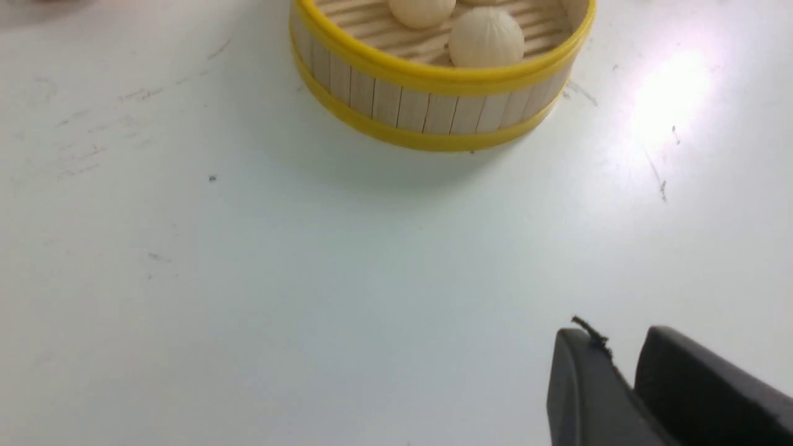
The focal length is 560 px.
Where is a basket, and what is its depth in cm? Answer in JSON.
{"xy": [378, 73], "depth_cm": 35.2}
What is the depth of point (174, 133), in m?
0.376
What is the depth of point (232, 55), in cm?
42.1
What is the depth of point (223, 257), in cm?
33.1
